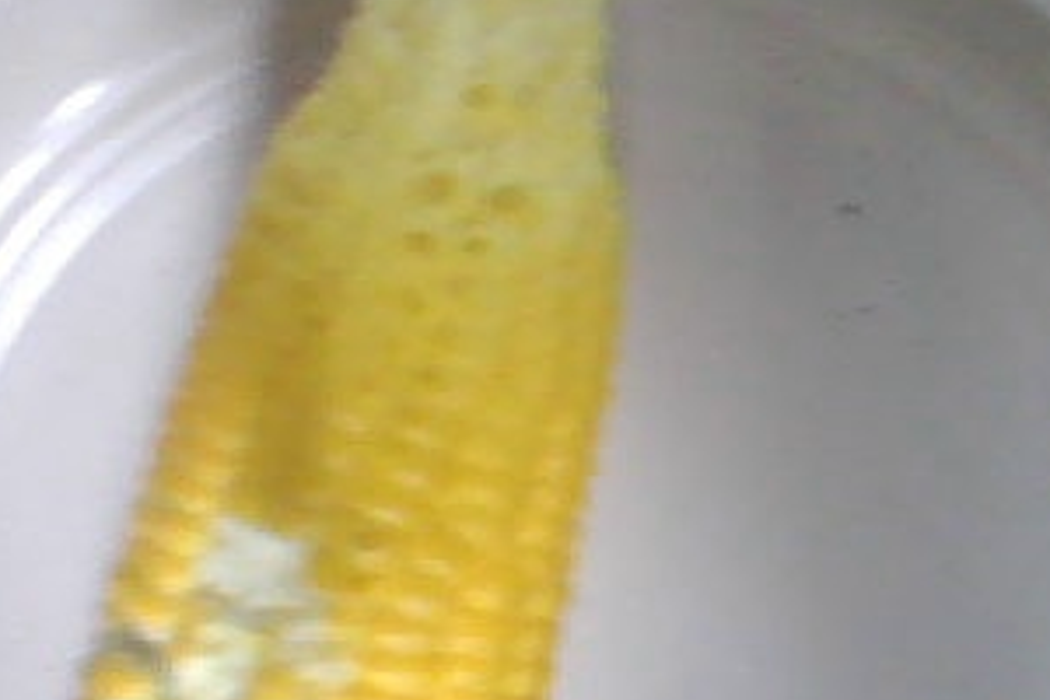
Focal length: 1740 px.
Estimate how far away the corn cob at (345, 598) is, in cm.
17.6
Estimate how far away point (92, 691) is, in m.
0.181
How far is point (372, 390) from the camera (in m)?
0.162
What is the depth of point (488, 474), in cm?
16.4
